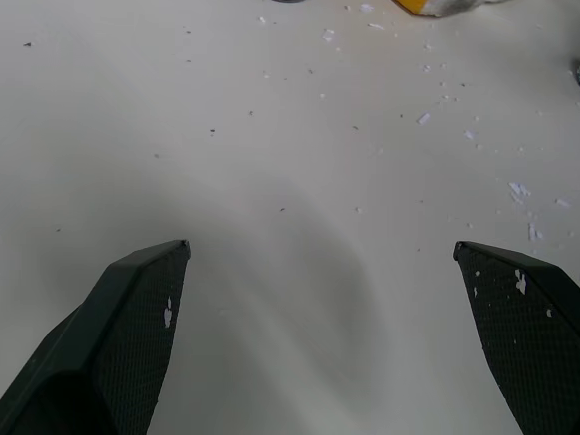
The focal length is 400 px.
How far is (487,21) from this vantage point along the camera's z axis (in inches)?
11.09

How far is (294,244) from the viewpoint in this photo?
150 mm

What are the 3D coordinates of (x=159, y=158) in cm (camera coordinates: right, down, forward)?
(-4.9, -2.2, 14.8)

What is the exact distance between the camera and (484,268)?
0.090m

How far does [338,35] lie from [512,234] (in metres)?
0.140

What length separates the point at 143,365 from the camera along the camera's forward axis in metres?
0.071

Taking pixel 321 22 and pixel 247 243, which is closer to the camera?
pixel 247 243

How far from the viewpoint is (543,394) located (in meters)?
0.069

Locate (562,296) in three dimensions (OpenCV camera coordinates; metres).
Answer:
(0.047, 0.014, 0.068)

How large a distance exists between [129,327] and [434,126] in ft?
0.625

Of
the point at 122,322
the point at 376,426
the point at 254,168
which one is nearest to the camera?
the point at 122,322

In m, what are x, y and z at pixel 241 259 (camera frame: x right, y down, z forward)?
(-0.017, 0.015, 0.140)

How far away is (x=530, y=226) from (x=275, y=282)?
0.458 feet

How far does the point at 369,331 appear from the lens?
0.142 meters

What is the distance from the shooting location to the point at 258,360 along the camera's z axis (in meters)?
0.125

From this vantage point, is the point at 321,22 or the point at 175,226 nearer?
the point at 175,226

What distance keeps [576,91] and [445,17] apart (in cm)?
10.8

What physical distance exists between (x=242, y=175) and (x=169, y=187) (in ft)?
0.094

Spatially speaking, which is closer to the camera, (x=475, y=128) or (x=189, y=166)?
(x=189, y=166)

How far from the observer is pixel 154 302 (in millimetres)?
78

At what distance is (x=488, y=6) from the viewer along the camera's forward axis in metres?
0.291

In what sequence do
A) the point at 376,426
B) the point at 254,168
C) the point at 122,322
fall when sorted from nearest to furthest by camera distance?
the point at 122,322 → the point at 376,426 → the point at 254,168

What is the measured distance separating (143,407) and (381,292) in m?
0.101
